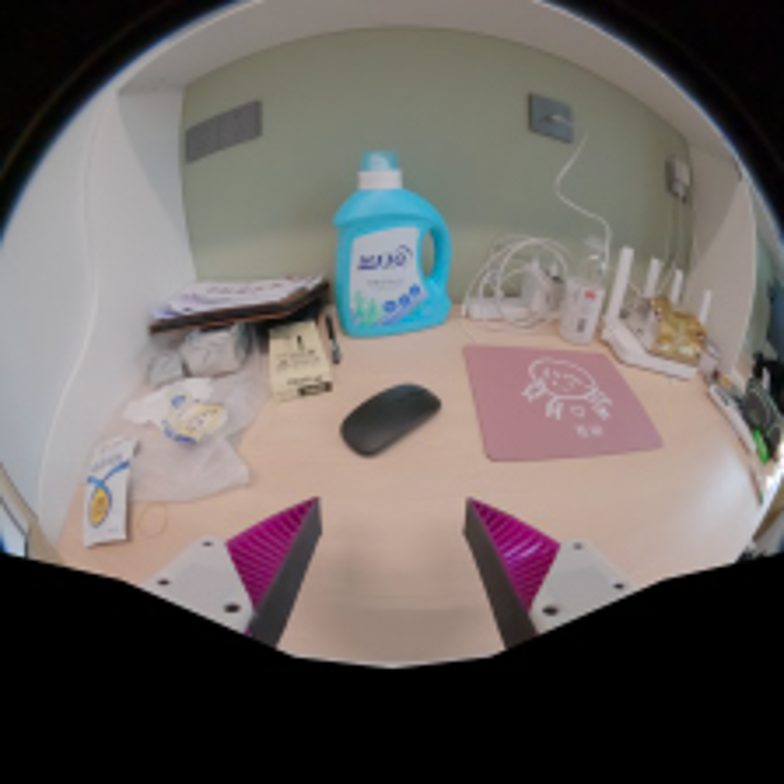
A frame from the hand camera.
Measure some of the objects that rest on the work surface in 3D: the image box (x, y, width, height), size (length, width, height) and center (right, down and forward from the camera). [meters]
1. black computer mouse: [340, 385, 101, 70]; [0.104, 0.051, 0.022]; [0.000, 0.027, 0.312] m

